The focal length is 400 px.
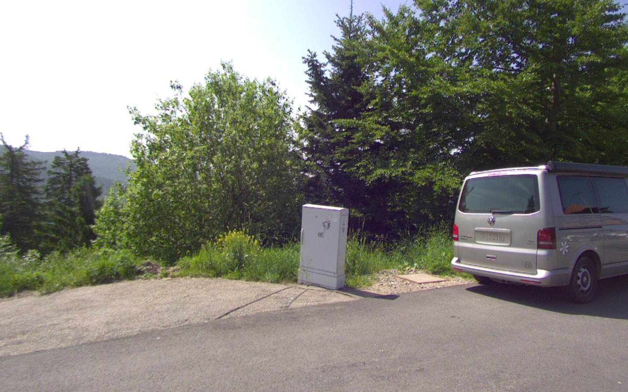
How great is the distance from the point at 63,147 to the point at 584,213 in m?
60.3

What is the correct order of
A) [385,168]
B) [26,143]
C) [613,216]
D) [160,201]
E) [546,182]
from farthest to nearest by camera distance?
[26,143]
[160,201]
[385,168]
[613,216]
[546,182]

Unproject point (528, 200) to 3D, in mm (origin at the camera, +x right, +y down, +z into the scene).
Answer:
(3111, 57, 5701)

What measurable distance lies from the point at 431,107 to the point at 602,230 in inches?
296

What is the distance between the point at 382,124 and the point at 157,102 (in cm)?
709

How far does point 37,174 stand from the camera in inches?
2041

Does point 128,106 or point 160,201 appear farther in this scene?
point 128,106

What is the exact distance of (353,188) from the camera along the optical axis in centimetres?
1570

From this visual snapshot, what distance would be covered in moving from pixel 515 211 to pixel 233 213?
1013 cm

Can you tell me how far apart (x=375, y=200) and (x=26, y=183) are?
179 ft

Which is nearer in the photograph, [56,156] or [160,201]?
[160,201]

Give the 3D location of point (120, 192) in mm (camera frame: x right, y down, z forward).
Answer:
(-5707, -111, 12113)

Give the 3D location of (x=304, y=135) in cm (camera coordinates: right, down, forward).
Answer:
(-30, -196, 1355)

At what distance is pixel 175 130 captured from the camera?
11.1 metres

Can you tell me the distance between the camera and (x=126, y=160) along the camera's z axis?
13.6 meters

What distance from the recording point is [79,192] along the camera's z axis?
98.7ft

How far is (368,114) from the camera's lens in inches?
516

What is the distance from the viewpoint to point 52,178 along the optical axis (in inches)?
2052

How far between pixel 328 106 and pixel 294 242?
712cm

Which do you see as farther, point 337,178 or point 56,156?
point 56,156

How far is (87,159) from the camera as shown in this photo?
54371 mm

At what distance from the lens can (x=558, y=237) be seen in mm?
5293

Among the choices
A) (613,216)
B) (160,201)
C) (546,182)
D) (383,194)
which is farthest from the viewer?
(383,194)
